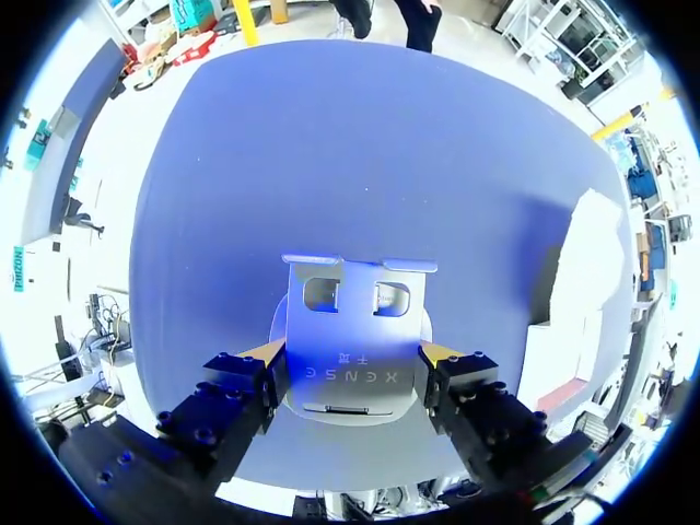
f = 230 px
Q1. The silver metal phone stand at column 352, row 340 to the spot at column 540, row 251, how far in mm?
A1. About 311 mm apart.

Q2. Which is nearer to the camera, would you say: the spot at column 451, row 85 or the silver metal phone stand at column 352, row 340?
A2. The silver metal phone stand at column 352, row 340, I think.

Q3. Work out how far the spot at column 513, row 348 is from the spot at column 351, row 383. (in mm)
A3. Just about 262 mm.

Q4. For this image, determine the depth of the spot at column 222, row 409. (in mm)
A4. About 49 mm from the camera.

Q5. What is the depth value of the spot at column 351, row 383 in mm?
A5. Roughly 88 mm from the viewpoint.

